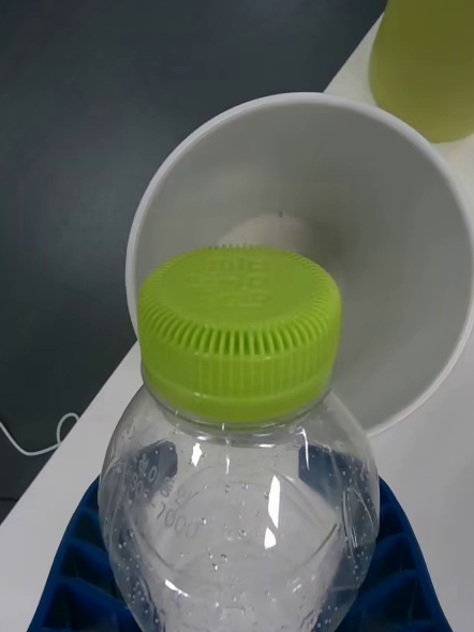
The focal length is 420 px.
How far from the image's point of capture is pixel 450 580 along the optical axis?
0.49m

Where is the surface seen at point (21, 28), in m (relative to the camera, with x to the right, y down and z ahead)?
(-0.603, -0.808, 1.189)

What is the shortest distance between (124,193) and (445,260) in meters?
1.08

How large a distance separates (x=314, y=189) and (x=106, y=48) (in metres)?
1.12

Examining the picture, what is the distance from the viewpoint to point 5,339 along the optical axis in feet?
4.05

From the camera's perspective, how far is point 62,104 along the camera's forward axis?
1.20 m

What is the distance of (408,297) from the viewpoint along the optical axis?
320 mm

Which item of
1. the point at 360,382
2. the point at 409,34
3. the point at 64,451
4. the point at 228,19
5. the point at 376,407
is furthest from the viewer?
the point at 228,19

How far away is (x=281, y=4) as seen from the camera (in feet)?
3.74

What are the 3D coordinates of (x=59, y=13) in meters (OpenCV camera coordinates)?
(-0.494, -0.844, 1.180)

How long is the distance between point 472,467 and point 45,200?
1.21 metres

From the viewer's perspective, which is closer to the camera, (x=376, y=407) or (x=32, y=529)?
(x=376, y=407)

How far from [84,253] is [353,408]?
3.584 ft

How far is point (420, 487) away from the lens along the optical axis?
48.4cm

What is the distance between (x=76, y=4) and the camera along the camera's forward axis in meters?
1.18

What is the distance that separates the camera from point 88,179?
1.20 metres

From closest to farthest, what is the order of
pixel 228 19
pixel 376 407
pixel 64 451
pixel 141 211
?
pixel 141 211, pixel 376 407, pixel 64 451, pixel 228 19

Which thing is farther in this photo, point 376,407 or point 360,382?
point 360,382

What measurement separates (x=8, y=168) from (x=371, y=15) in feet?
3.56

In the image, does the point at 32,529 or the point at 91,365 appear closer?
the point at 32,529

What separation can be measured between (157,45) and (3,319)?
2.930 feet

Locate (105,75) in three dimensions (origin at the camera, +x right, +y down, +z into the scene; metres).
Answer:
(-0.368, -0.674, 1.184)

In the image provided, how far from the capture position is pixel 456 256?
25.7 centimetres
